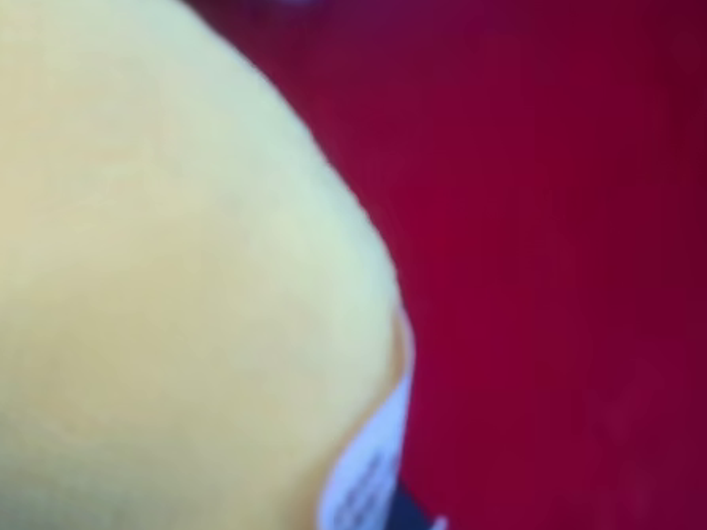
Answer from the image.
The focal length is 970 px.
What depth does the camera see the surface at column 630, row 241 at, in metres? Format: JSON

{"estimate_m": 0.314}

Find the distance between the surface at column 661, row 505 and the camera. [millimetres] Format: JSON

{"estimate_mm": 314}

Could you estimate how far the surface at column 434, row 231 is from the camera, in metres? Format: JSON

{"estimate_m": 0.306}

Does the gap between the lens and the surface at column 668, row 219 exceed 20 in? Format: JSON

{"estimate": false}

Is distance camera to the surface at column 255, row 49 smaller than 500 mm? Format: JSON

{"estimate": true}

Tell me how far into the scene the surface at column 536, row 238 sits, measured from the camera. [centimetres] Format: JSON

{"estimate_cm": 31.0}

